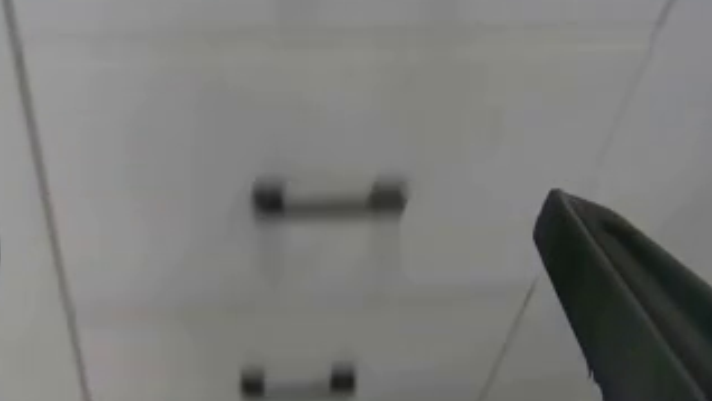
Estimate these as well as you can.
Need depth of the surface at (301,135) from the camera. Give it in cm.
45.3 cm
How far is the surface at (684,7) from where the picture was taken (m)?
0.463 m
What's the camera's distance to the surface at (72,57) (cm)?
37.7 cm
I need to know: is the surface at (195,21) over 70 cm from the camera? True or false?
false
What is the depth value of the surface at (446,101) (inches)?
18.2 in
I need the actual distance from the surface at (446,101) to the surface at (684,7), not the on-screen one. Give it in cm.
13.9 cm
